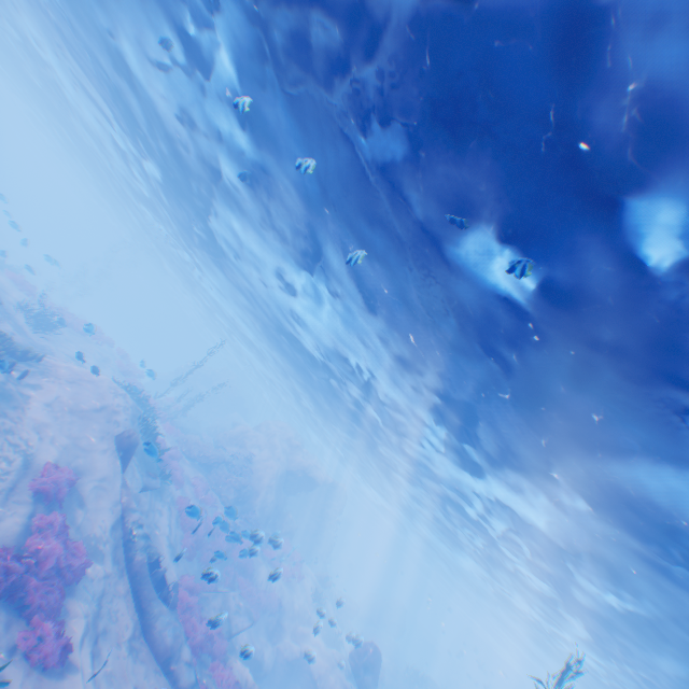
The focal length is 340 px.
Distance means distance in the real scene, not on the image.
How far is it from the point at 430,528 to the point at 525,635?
1517 centimetres

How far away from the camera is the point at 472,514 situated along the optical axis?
21.6m

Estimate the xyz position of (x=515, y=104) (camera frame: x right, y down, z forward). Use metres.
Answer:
(2.78, -3.91, 5.62)

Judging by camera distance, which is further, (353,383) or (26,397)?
(353,383)

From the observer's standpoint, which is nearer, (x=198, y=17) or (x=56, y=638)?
(x=56, y=638)

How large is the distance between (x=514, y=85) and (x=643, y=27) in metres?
1.62

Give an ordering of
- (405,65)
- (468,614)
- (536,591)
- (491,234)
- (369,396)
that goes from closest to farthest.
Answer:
1. (405,65)
2. (491,234)
3. (369,396)
4. (536,591)
5. (468,614)

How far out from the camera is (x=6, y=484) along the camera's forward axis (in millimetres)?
9930

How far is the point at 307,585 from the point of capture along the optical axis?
27.7 metres

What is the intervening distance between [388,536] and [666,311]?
81.9 meters

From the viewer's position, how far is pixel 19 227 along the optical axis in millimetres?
17594

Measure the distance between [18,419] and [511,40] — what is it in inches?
664

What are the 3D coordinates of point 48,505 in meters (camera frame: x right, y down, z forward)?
(-9.11, 4.96, 10.62)

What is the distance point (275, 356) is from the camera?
3431cm

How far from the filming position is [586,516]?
1220 centimetres

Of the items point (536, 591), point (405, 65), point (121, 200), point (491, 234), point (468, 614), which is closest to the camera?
point (405, 65)

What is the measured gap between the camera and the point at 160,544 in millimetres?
14758

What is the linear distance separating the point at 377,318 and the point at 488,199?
7.16 meters

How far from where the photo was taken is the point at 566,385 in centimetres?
882

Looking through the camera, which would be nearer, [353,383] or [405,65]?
[405,65]

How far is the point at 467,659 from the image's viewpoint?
2031 inches

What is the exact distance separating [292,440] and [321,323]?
20803mm

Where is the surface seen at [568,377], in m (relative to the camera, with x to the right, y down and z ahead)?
(5.59, 0.82, 8.59)
